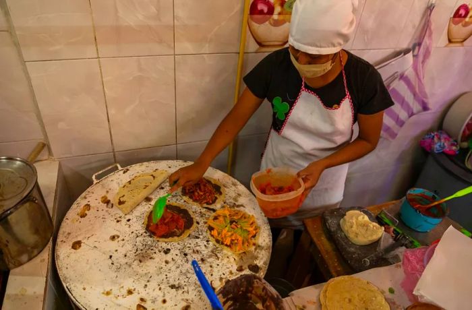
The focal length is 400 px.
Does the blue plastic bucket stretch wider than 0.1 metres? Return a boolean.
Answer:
true
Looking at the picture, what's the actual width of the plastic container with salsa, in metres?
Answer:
0.17 metres
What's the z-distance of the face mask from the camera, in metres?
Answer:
1.19 metres
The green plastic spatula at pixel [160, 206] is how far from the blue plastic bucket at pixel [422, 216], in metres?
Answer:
0.87 metres
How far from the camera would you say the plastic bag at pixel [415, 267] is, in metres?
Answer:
1.17 metres
